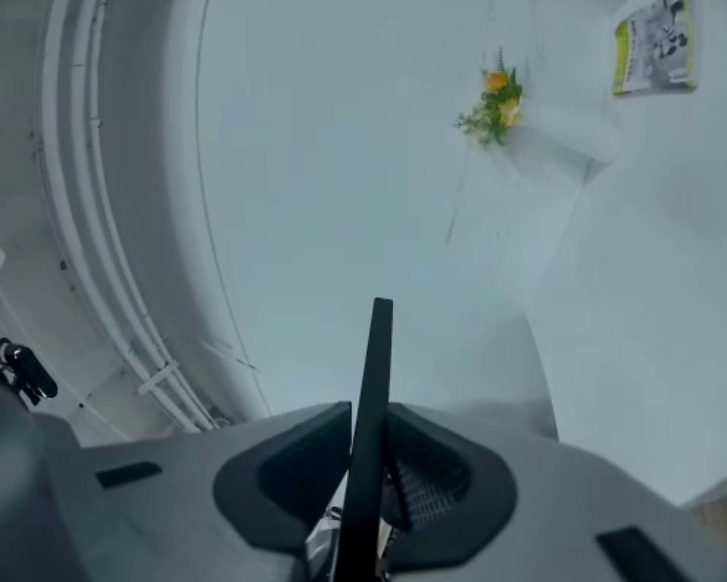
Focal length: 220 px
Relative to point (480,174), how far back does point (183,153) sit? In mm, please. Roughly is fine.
around 314 millimetres
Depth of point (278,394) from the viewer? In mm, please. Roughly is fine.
around 1571 millimetres
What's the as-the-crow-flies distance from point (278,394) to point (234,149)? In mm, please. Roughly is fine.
around 1606 millimetres
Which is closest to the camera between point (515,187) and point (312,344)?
point (515,187)
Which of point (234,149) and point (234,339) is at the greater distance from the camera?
point (234,339)
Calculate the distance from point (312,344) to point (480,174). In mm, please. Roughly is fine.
around 974 millimetres
